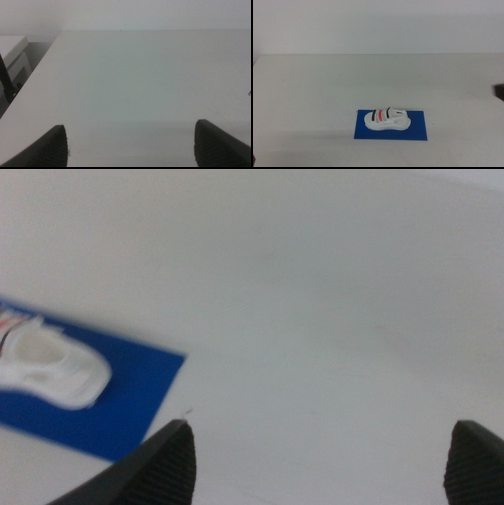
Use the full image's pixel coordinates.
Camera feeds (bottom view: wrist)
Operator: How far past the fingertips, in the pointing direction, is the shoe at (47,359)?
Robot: 21.0cm.
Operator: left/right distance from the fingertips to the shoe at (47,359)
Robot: Left: 20.8cm.
